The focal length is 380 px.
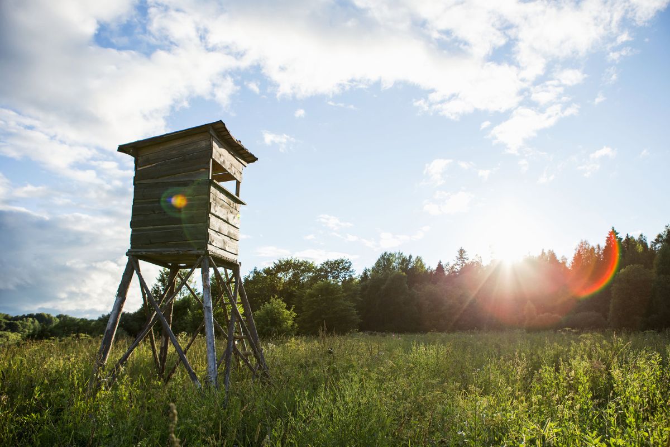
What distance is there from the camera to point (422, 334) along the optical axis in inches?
979

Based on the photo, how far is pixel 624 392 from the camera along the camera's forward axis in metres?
5.38

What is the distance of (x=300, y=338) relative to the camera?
18.1 m

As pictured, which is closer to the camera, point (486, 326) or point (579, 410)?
point (579, 410)

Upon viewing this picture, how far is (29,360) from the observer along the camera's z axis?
7.94 m

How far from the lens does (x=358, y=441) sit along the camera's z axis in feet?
13.2

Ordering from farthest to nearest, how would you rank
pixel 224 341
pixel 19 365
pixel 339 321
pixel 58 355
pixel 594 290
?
pixel 594 290
pixel 339 321
pixel 224 341
pixel 58 355
pixel 19 365

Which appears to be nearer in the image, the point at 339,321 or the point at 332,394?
the point at 332,394

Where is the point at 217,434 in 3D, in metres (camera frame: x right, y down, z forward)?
(-1.62, 2.91, 5.19)

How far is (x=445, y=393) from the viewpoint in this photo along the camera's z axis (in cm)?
577

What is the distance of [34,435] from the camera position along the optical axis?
15.6 feet

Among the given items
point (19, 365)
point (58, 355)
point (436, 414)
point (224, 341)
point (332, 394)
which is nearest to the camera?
point (436, 414)

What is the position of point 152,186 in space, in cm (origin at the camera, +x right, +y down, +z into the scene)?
(-442, -88, 907)

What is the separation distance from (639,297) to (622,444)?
28.2 m

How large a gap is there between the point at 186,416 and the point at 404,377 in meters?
3.50

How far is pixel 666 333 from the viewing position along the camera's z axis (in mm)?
14438

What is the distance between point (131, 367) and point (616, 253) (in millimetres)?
56734

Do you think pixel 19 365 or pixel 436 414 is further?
pixel 19 365

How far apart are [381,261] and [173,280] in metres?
56.3

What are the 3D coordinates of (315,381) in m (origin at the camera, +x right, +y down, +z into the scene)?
(-0.39, 3.17, 7.55)

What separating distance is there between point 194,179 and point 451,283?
46.9m

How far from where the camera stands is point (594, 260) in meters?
46.8

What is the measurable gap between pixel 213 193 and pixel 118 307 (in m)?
3.30
